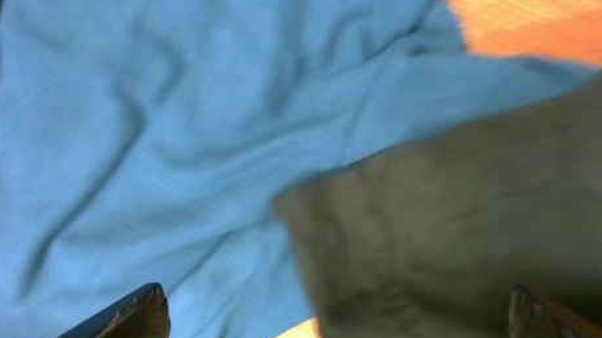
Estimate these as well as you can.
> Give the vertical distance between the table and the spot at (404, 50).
37 mm
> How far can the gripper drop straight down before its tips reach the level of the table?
136 mm
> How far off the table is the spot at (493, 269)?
0 mm
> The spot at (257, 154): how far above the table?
33 mm
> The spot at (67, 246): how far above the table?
21 mm
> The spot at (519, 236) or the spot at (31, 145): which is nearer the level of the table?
The spot at (519, 236)
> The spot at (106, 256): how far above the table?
22 mm
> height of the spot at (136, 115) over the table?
19 mm
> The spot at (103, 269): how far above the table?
22 mm
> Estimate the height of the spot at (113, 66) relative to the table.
25 mm
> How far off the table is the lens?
228 mm
